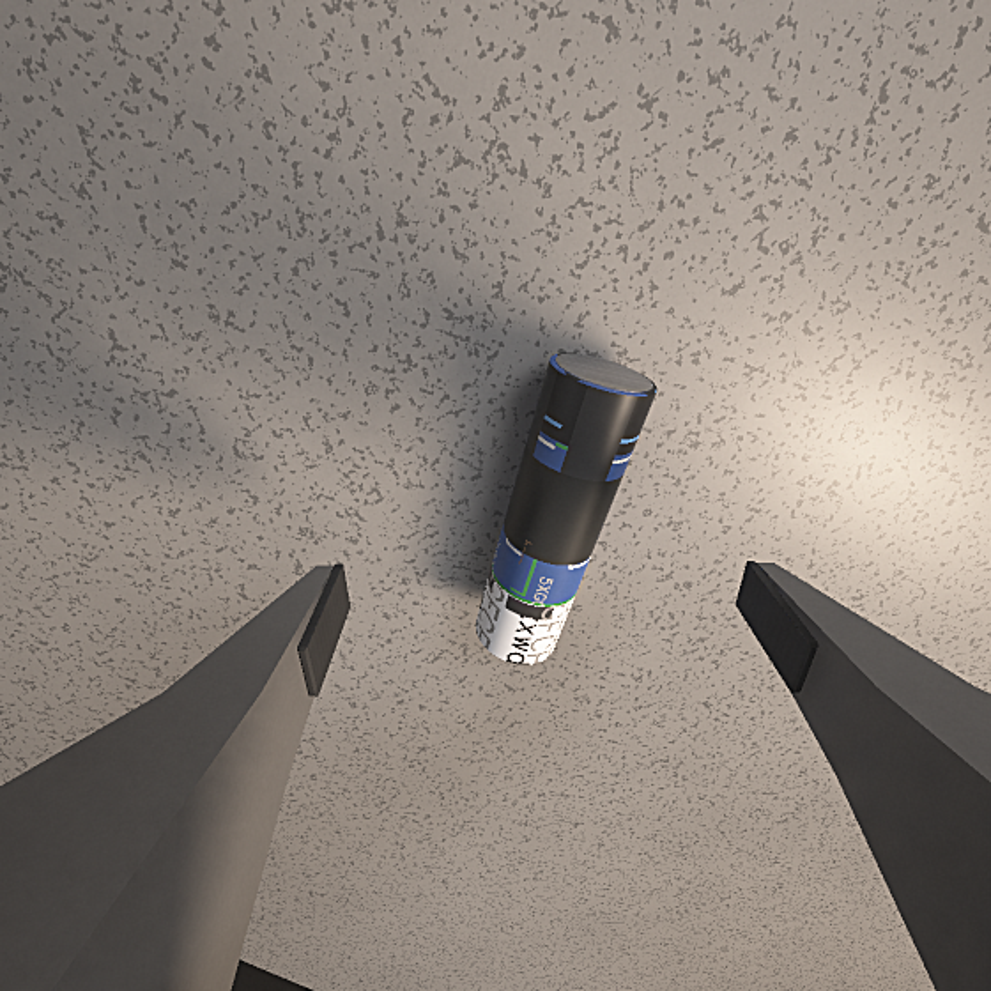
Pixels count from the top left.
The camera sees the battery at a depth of 10.1 cm.
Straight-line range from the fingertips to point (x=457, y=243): 6.6 cm.
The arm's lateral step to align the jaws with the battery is 0.3 cm to the right.
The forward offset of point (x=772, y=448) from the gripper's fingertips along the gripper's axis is 2.8 cm.
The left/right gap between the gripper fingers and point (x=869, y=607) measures 9.6 cm to the right.
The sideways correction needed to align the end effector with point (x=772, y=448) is 5.4 cm to the right.
